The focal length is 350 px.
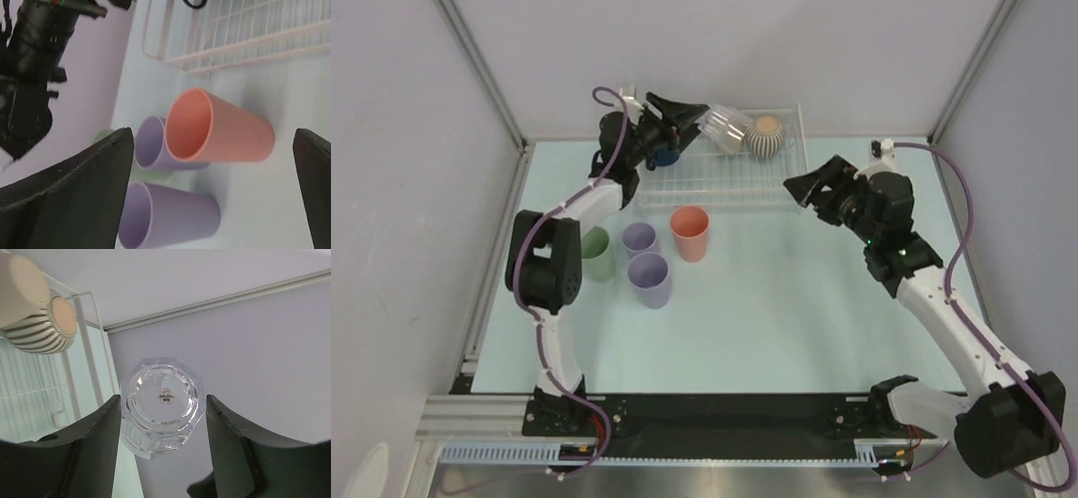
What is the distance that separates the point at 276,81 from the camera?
0.461 meters

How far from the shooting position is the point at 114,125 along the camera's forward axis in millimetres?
839

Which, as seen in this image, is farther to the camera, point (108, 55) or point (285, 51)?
point (108, 55)

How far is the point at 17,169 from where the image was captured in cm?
80.7

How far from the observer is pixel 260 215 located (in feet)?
1.452

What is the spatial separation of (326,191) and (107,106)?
84.0 centimetres

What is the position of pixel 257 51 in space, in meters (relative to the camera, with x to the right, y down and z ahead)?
(0.138, -0.109, 0.503)

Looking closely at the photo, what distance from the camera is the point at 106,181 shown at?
0.394ft

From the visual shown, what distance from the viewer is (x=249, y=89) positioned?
19.65 inches

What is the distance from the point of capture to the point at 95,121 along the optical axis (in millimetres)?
902

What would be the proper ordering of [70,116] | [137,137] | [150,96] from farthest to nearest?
[70,116] > [150,96] > [137,137]

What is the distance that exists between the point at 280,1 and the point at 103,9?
0.875 ft

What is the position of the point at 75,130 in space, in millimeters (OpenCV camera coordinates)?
(-213, 13, 875)

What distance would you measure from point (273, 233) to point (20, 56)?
355 millimetres

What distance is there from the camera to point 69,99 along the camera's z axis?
86.4cm

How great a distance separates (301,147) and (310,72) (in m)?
0.318

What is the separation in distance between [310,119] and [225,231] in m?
0.198

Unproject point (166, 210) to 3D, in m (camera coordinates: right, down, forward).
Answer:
(0.003, 0.104, 0.435)

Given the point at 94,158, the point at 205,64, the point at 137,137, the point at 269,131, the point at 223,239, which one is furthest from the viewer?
the point at 205,64

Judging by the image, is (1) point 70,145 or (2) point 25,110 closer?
(2) point 25,110

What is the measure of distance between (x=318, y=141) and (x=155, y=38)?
0.681m

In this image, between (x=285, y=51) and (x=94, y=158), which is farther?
(x=285, y=51)

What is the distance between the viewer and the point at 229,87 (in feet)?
1.764
